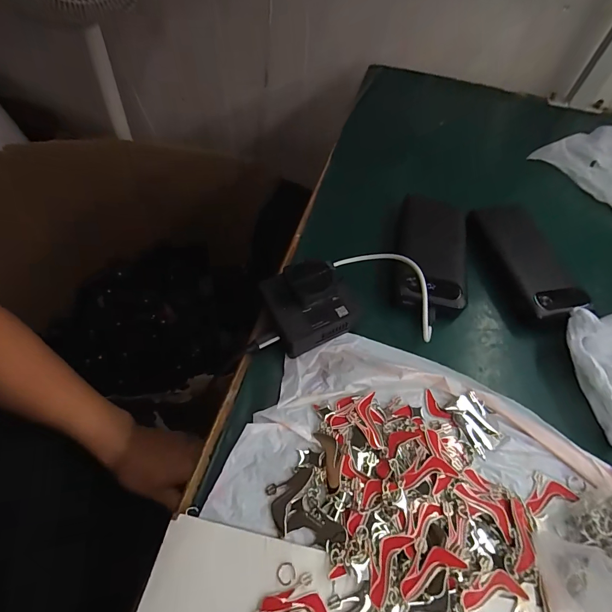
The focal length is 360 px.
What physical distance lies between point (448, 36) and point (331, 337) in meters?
0.77

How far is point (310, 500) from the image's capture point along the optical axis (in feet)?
0.87

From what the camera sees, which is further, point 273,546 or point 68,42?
point 68,42

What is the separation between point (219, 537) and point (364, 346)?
0.626ft

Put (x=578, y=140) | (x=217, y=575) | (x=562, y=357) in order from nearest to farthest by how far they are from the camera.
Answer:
(x=217, y=575) < (x=562, y=357) < (x=578, y=140)

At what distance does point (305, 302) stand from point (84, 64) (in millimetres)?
888

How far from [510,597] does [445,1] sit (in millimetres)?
921

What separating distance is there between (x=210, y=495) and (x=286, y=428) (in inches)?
2.86

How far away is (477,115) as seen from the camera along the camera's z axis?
2.135 ft

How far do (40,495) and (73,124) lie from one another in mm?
1095

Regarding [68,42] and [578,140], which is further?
[68,42]

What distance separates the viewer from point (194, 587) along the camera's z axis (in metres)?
0.23

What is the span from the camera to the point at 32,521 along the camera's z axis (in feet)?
1.15

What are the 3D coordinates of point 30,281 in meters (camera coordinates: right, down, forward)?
(-0.748, -0.066, 0.973)

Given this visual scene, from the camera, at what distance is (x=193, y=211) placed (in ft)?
3.09

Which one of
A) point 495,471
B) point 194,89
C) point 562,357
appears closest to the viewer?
point 495,471

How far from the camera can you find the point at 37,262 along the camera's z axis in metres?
0.96

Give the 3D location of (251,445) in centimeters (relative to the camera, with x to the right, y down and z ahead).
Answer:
(-4.4, 11.0, 28.4)

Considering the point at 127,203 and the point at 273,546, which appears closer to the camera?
the point at 273,546

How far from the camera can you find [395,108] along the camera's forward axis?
2.075 ft

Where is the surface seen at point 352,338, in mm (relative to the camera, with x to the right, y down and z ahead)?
(44, 31, 341)

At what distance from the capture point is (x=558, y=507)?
0.27m

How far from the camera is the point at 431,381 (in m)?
0.32
